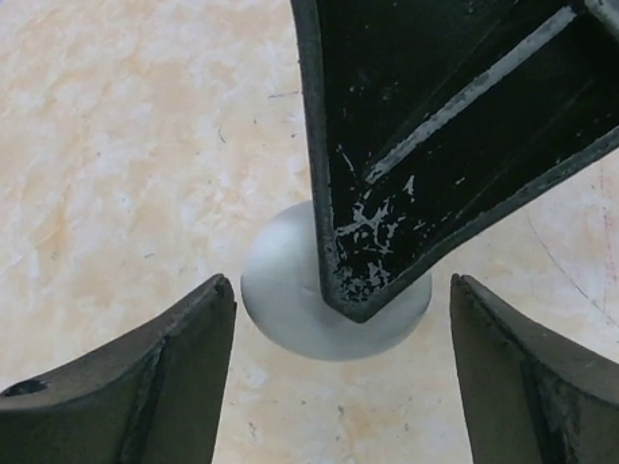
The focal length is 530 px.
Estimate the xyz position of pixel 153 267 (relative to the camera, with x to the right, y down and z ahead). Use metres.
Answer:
(-0.108, 0.025, 0.373)

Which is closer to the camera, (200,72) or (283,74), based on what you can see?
(283,74)

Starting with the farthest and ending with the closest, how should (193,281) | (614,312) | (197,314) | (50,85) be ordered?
(50,85) > (193,281) > (614,312) > (197,314)

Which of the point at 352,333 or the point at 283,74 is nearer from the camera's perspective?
the point at 352,333

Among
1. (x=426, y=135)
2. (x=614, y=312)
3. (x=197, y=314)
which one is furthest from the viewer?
(x=614, y=312)

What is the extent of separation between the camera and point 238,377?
1.063 feet

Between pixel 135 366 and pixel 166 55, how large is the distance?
41.3cm

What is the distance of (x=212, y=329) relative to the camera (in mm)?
126

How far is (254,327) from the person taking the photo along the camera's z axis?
333 millimetres

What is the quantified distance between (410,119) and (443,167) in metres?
0.012

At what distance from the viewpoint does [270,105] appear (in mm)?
396

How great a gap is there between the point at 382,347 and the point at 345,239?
40 millimetres

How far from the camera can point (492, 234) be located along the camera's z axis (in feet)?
1.011

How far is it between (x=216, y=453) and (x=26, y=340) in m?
0.171

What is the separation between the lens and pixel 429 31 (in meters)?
0.086

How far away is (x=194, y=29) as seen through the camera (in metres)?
0.454

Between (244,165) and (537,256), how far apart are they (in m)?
0.207

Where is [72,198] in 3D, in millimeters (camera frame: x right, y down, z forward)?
(-185, -26, 421)

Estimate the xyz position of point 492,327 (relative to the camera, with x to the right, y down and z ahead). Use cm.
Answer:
(3.7, 1.9, 10.4)

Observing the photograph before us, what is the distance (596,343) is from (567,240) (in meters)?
0.059

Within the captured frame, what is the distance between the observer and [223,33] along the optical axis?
1.447ft

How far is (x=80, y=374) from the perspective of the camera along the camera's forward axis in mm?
85

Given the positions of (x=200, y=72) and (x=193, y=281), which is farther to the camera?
(x=200, y=72)
